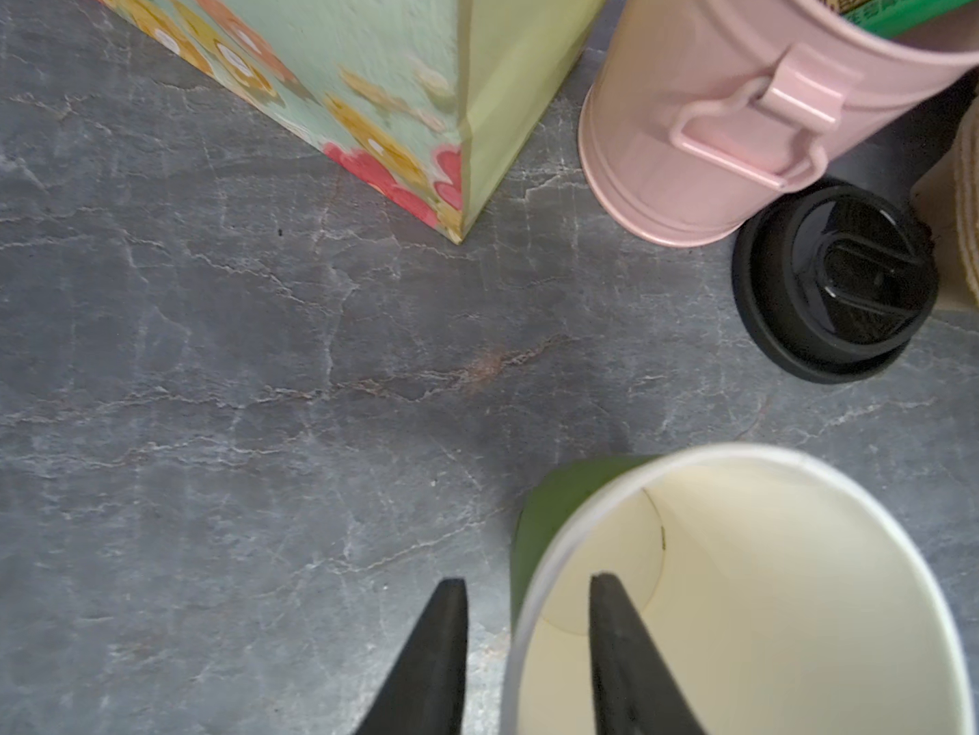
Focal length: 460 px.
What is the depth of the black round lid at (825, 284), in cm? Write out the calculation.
True size ≈ 8.6 cm
Edge pixels: (771, 358), (886, 201)
Apparent size = √((886 − 771)² + (358 − 201)²) = 195 px
Distance from the camera = focal length × true size / apparent size = 460 × 8.6 / 195 = 20.3 cm
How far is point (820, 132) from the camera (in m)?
0.12
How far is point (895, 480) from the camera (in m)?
0.21
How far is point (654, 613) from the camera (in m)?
0.17
